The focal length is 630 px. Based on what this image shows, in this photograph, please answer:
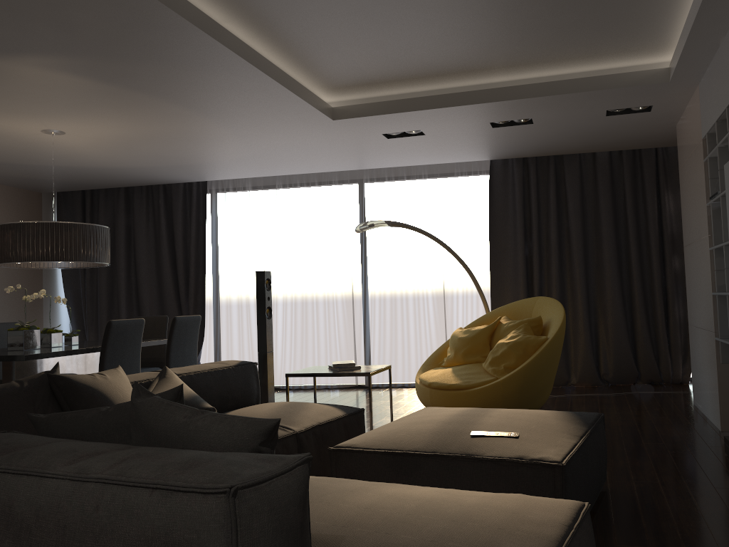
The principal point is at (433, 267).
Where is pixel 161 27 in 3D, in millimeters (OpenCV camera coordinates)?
(-1428, -1259, 3290)

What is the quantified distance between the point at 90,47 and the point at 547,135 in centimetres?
380

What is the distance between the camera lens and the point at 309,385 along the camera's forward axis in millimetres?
7486

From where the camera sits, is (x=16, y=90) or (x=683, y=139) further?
(x=683, y=139)

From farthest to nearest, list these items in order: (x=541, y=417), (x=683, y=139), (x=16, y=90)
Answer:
(x=683, y=139) > (x=16, y=90) > (x=541, y=417)

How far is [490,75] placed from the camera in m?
4.73

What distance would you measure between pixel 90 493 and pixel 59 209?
7741mm

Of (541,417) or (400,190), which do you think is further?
(400,190)

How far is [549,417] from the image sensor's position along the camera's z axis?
10.0 ft

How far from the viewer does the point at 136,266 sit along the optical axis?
764 cm

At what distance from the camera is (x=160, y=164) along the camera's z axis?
6.37 metres

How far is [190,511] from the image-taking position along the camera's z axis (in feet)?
4.00

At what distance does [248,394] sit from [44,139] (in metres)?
3.14

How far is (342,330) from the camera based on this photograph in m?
7.45

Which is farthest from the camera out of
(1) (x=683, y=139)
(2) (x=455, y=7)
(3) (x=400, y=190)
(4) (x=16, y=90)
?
(3) (x=400, y=190)

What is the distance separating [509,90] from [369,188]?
3.09 metres

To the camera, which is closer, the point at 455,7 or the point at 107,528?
the point at 107,528

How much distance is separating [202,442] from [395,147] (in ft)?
15.5

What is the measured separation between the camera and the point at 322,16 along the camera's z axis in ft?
12.0

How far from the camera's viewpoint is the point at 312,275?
7579 mm

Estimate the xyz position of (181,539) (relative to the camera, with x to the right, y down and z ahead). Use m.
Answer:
(-0.49, 0.53, 1.21)

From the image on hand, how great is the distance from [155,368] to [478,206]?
381 cm

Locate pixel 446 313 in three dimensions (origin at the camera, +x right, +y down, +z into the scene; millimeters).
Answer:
(155, 532, 7291)
